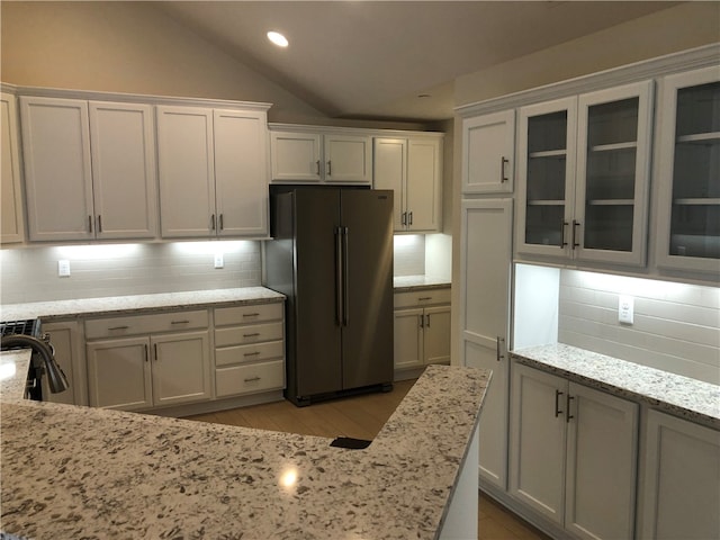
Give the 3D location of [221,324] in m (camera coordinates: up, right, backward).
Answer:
(-0.43, -1.09, -4.21)

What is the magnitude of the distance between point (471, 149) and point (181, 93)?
2.69 meters

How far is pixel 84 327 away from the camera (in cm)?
376

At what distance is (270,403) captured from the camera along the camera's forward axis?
454 centimetres

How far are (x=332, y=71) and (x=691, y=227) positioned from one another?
2.93 m

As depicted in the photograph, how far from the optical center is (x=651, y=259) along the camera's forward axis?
2123 mm

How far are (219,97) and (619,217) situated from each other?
352cm

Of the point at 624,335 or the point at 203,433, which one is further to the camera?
the point at 624,335

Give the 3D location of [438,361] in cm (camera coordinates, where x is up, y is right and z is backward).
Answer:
(-87, 75, -511)

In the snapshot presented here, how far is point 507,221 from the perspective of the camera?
9.17 feet

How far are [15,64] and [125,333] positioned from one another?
6.96 feet

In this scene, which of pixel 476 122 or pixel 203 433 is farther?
pixel 476 122

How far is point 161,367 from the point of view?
159 inches

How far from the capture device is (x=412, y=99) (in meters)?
4.36

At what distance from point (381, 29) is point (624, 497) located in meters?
2.83

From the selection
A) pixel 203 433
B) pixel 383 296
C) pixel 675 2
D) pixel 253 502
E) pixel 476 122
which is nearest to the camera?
pixel 253 502

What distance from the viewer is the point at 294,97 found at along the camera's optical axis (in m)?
4.92

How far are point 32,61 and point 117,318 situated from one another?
201 centimetres

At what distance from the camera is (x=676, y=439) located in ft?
6.65

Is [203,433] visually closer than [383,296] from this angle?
Yes

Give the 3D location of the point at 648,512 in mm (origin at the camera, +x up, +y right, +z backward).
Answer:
(-971, 1156, -2146)

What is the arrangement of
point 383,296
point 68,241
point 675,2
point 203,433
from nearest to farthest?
point 203,433 → point 675,2 → point 68,241 → point 383,296

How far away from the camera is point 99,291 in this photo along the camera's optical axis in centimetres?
429
